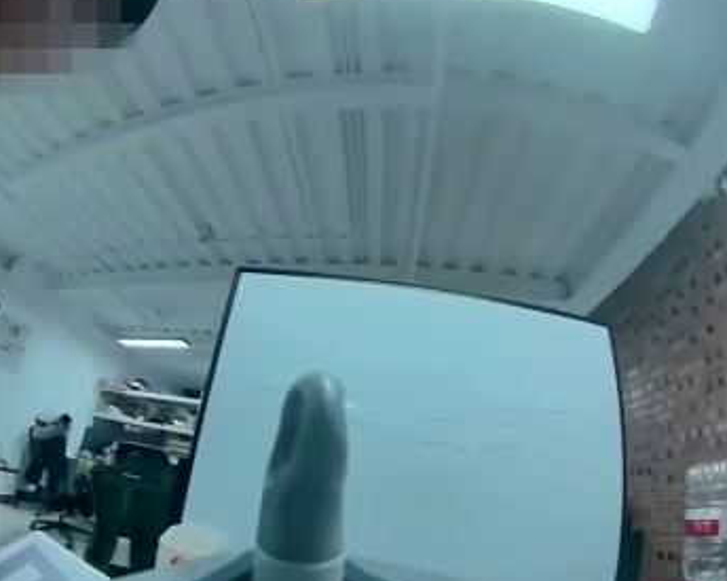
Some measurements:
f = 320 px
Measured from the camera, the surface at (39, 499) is 165 centimeters away.
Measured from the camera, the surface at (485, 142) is 178 centimeters away.
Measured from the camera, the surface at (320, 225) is 243 centimeters away.
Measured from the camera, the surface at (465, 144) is 181 centimeters away.
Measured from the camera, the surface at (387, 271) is 278 centimeters away.
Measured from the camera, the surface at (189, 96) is 157 centimeters away.
